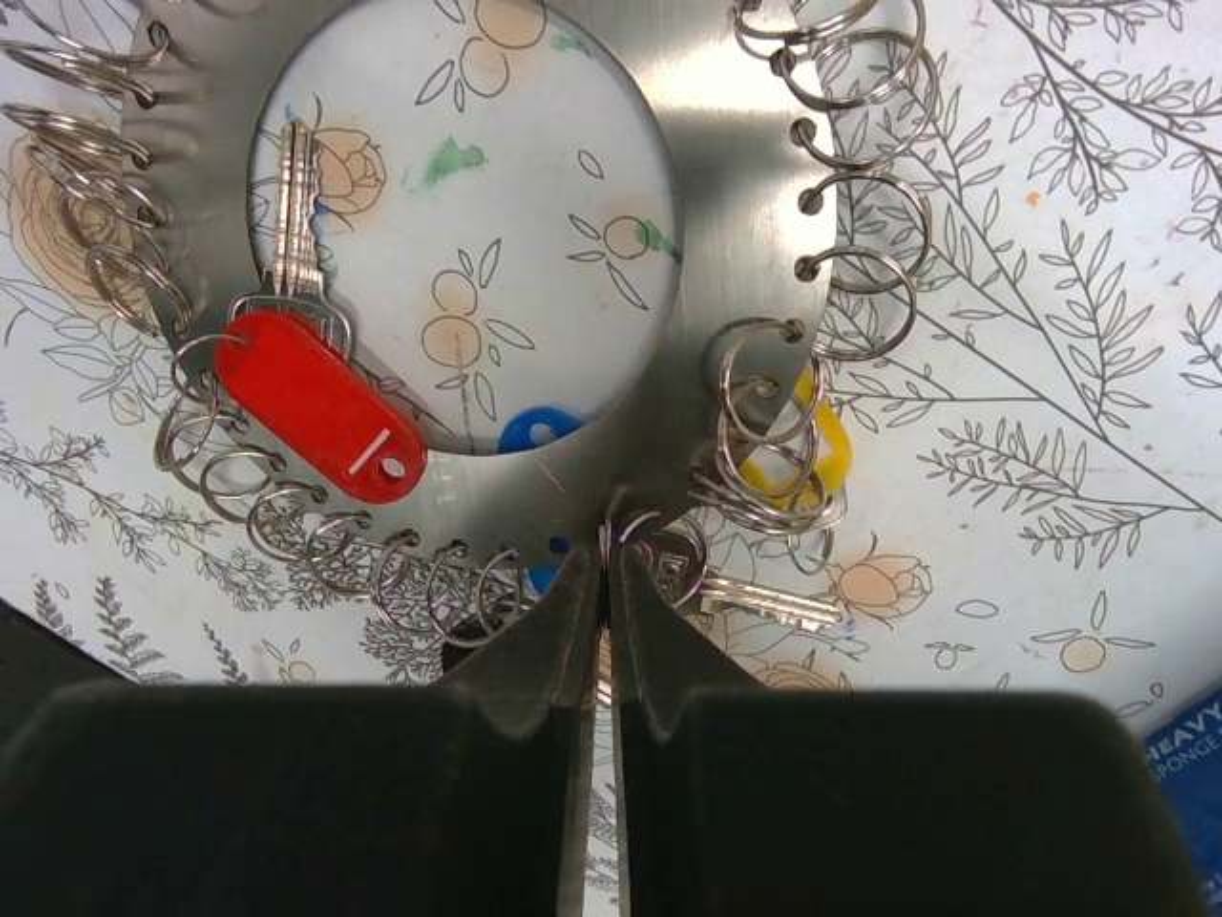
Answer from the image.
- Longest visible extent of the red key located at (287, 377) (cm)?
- 5 centimetres
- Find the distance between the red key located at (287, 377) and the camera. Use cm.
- 15 centimetres
